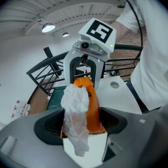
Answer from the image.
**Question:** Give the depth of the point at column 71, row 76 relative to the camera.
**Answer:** 127 mm.

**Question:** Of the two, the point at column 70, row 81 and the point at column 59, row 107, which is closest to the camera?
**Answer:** The point at column 70, row 81.

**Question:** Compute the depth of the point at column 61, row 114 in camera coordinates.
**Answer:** 62 mm.

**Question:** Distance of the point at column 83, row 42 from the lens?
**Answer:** 87 mm.

